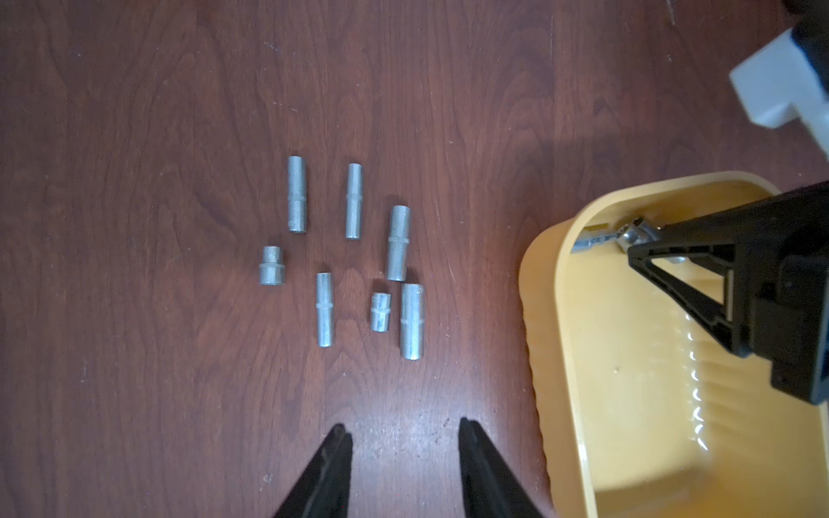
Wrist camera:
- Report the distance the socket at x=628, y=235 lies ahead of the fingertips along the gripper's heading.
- 13.7 centimeters
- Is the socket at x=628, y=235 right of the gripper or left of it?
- right
